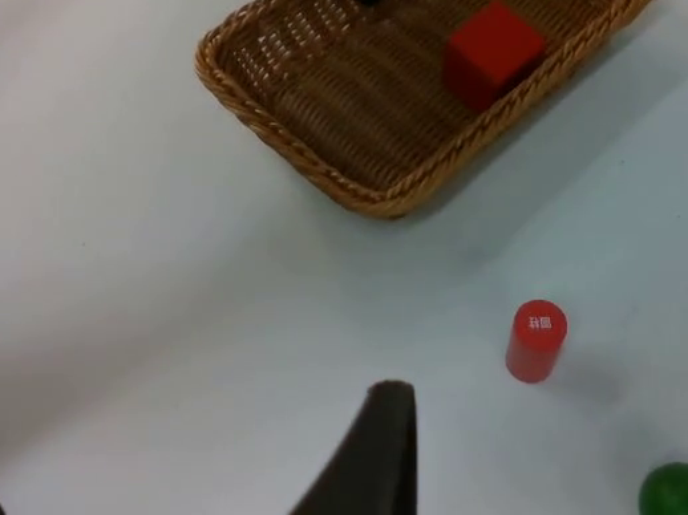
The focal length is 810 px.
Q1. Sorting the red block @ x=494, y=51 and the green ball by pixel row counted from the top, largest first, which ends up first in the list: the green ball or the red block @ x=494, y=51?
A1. The green ball

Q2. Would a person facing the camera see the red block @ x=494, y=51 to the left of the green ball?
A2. No

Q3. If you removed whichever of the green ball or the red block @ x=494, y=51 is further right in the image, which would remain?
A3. The red block

